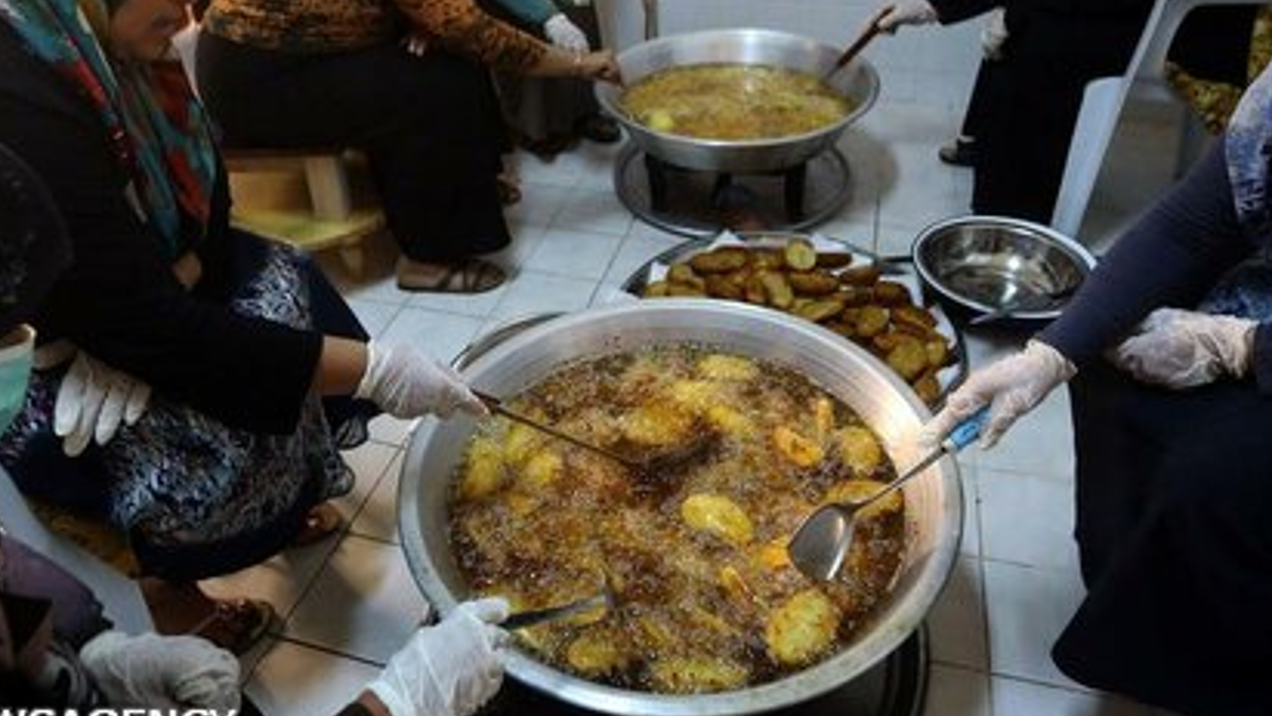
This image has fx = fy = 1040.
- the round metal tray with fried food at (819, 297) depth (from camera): 1.7m
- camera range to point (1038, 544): 1.4m
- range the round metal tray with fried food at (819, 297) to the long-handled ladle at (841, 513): 0.6m
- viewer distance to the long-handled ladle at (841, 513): 1.1m
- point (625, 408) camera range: 1.2m
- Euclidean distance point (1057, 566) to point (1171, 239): 0.5m
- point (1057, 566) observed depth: 1.3m
